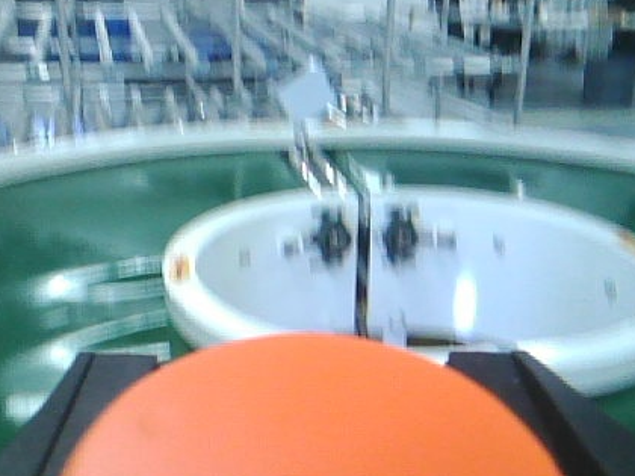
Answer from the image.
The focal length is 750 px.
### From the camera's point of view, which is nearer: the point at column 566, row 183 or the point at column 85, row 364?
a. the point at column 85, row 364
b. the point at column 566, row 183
a.

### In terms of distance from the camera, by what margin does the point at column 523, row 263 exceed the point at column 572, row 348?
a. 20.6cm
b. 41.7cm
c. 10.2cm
b.

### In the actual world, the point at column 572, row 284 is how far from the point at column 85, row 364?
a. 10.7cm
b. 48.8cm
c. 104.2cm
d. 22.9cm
c.

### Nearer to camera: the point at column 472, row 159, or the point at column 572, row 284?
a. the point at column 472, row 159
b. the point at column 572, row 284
b.

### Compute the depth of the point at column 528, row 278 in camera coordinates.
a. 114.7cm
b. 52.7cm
a.

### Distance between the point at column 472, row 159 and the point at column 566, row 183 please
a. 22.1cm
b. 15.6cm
a.

